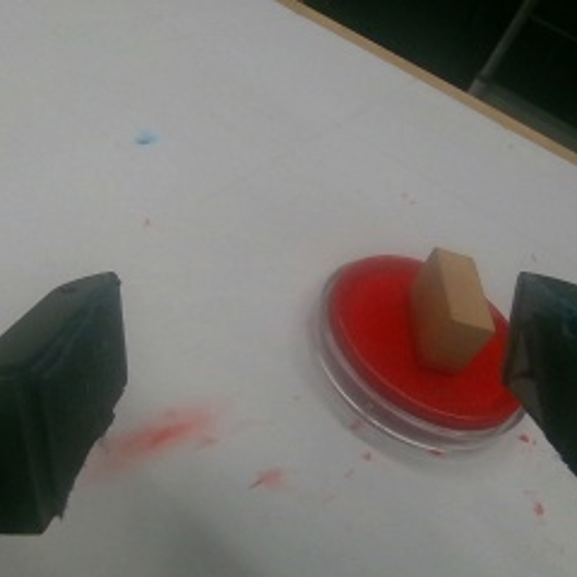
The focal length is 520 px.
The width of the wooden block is 24 millimetres.
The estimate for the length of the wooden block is 39 millimetres.
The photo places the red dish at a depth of 168 millimetres.
